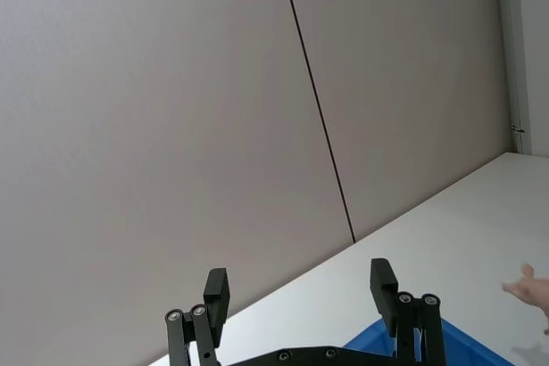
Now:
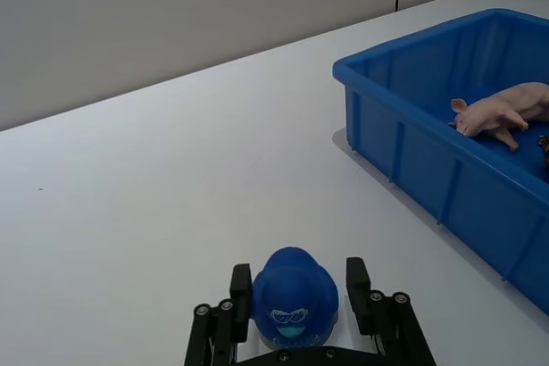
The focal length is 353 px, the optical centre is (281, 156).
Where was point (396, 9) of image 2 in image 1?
[354, 240]
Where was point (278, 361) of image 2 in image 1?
on the gripper
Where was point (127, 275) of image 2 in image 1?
out of view
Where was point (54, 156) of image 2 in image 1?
out of view
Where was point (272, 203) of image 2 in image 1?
out of view
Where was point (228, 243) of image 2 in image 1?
out of view
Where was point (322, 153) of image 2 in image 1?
out of view
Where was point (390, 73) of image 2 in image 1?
out of view
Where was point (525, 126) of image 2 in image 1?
out of view
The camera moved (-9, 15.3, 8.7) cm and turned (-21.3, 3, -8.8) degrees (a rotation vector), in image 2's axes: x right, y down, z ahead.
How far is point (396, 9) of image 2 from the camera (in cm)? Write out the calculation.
In image 1: (354, 240)
Lens distortion: small
Without the rotation = (354, 240) rotated by (21.3, -3, 8.8) degrees = (330, 116)
Shift in y = 116 - 9 = 107 px
Pixels from centre = 116 - 156 = -40 px
Depth = (focal length * move down - pixels from centre * move ahead) / shift = (353 * 15.3 - (-40) * 8.7) / 107 = (5400.9 - (-348)) / 107 = 5748.9 / 107 = 53.7 cm
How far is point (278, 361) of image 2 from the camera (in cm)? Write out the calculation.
In image 1: it moves with the camera, so can't triangulate
Depth: about 12.0 cm
